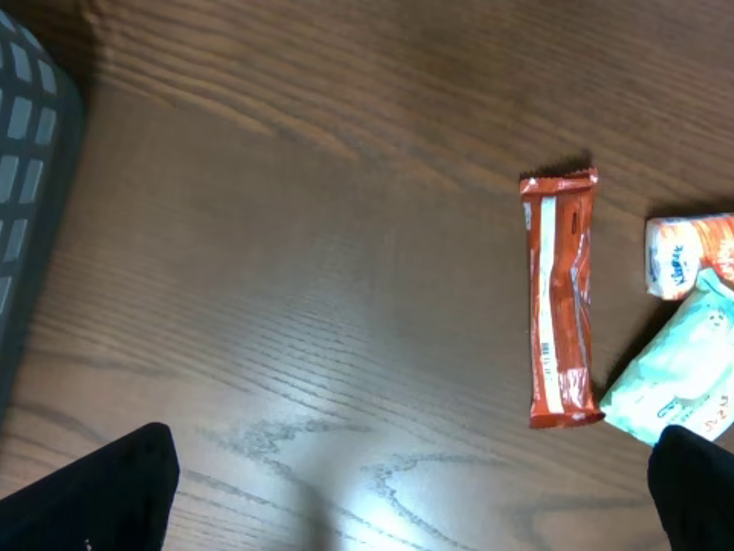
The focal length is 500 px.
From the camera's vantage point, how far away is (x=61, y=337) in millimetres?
375

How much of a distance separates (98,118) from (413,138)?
0.719 ft

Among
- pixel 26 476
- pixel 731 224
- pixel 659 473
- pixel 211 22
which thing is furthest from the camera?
pixel 26 476

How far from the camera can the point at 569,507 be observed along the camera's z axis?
361 mm

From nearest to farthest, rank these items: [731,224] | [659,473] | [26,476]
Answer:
[659,473] < [731,224] < [26,476]

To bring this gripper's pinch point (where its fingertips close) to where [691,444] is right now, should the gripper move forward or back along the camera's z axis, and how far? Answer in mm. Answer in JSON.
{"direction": "back", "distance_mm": 17}

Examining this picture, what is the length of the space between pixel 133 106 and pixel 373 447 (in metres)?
0.295

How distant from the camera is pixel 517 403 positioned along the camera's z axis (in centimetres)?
35.7

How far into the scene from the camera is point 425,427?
36.3 centimetres

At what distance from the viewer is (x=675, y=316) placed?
31.6cm

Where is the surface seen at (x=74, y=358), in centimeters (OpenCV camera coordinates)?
(-21.0, 6.0, 37.6)

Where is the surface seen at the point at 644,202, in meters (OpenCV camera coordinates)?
(0.199, -0.052, 0.339)

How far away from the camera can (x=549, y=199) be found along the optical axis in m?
0.333

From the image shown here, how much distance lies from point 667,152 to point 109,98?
39.4 centimetres

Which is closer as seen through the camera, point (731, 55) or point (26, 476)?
point (731, 55)

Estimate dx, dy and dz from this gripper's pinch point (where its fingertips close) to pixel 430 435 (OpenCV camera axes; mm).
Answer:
(40, 84, 268)

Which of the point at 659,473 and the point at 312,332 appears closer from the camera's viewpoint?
the point at 659,473

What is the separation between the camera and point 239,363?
36.8cm

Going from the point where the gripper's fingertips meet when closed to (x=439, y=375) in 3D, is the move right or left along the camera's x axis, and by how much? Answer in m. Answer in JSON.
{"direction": "right", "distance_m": 0.046}

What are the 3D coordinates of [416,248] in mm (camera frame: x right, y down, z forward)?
(36, -19, 353)

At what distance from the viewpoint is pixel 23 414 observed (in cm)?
38.2

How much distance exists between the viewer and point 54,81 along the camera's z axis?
1.023ft

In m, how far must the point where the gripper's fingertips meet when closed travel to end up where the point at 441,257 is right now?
0.265

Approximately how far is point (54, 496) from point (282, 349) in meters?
0.297

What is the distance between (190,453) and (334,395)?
0.115 meters

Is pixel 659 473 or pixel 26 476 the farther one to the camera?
pixel 26 476

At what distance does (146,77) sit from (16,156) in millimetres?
104
